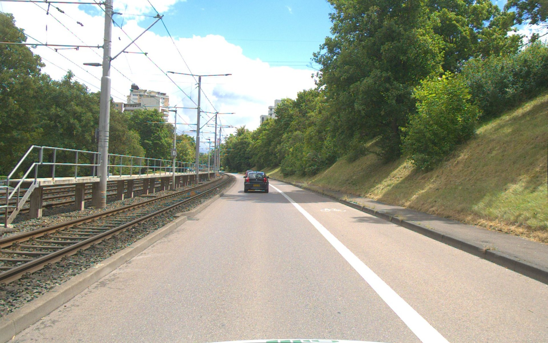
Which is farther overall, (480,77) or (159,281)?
(480,77)

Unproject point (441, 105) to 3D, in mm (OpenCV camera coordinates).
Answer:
(7605, -2814, 21444)

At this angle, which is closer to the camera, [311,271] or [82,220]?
[311,271]

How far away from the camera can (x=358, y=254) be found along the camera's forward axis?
8603mm

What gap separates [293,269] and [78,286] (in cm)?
315

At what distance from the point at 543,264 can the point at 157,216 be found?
11082 millimetres

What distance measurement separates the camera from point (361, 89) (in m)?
26.8

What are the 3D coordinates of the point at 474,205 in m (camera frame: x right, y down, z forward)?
(5.62, 1.00, 13.24)

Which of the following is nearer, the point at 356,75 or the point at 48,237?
the point at 48,237

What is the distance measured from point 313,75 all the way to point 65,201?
17784 mm

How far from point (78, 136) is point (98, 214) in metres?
33.9

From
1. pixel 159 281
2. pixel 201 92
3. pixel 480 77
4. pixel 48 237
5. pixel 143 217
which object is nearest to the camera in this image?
pixel 159 281

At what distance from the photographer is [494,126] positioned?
2276 cm

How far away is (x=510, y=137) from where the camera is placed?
17422mm

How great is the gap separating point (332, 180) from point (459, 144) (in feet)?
61.9

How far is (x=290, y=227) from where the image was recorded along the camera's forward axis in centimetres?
1277

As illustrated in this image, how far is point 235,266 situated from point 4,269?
3.58 m

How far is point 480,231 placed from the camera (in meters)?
10.7

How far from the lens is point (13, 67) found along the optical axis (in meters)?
43.2

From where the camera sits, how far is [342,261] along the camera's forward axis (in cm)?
789

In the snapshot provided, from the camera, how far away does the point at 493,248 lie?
27.8 feet

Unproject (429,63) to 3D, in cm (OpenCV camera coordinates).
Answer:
(938, -621, 2870)

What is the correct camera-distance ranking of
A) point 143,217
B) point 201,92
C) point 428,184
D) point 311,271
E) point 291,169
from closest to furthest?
point 311,271, point 143,217, point 428,184, point 201,92, point 291,169
